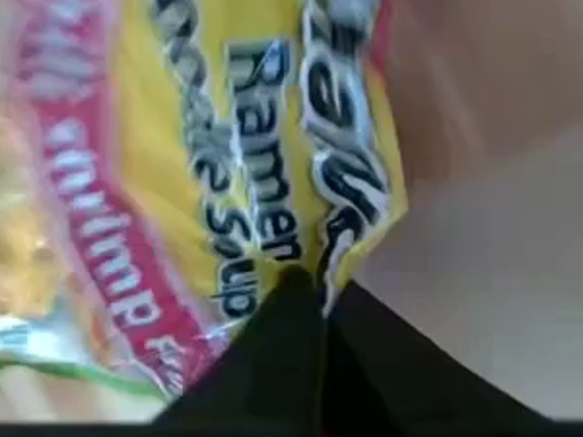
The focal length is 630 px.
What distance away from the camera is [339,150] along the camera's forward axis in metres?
0.100

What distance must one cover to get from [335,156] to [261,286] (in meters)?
0.029

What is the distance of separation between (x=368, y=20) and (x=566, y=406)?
0.240 ft

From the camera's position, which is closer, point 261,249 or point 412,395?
point 412,395

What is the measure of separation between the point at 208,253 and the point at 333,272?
27mm

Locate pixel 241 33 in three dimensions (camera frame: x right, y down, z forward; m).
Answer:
(-0.008, -0.030, 0.100)

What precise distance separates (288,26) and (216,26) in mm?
13

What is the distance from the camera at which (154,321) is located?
141mm

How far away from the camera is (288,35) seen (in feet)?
0.321

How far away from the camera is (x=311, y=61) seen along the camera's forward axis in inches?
3.83

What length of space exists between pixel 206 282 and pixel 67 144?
0.152ft

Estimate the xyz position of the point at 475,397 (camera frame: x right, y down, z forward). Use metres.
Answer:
(0.018, 0.018, 0.065)

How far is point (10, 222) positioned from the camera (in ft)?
0.644

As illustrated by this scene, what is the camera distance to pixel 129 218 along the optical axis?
13.6 centimetres

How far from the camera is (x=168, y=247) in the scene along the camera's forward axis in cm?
13.2

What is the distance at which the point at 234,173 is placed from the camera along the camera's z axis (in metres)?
0.108

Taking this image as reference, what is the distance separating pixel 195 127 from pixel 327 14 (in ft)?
0.105

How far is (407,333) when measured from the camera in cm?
8.0

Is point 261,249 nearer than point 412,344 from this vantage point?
No

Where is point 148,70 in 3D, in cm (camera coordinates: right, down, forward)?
(-2.8, -2.9, 11.9)
